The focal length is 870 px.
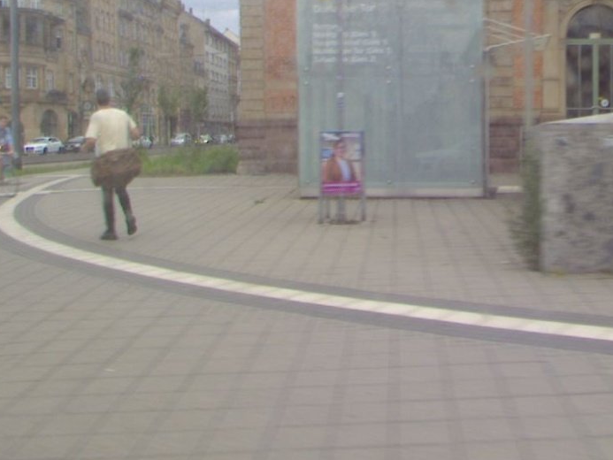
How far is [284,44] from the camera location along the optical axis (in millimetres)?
24494

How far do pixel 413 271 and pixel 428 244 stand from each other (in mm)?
1696

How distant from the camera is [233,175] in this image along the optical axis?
24.6 meters

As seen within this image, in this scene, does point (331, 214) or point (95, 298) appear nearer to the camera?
point (95, 298)

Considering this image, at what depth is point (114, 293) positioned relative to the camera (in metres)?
7.89

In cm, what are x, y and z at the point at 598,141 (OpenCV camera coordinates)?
(261, -75, 752)

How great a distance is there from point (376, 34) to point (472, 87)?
1959 mm

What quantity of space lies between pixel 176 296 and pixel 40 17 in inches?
3134

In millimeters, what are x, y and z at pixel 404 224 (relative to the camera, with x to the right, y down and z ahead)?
(1364, -79, 11940)

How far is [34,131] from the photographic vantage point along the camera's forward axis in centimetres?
8170

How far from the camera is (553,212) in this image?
7.69m

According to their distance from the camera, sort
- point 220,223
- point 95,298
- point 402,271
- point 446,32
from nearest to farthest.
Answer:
point 95,298
point 402,271
point 220,223
point 446,32

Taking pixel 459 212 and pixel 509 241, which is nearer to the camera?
pixel 509 241

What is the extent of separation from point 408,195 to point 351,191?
3.45m

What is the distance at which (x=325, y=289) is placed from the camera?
24.6 feet

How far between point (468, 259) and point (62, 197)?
11304 mm

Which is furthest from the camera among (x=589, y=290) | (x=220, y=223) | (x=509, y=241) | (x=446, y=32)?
(x=446, y=32)

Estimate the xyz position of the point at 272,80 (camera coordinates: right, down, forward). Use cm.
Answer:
(-93, -406, 2463)

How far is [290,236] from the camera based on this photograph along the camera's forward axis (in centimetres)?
1089

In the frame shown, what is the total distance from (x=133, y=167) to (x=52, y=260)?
66.1 inches

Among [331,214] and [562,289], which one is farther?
[331,214]

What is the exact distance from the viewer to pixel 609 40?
28.6 metres

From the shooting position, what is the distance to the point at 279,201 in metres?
15.8
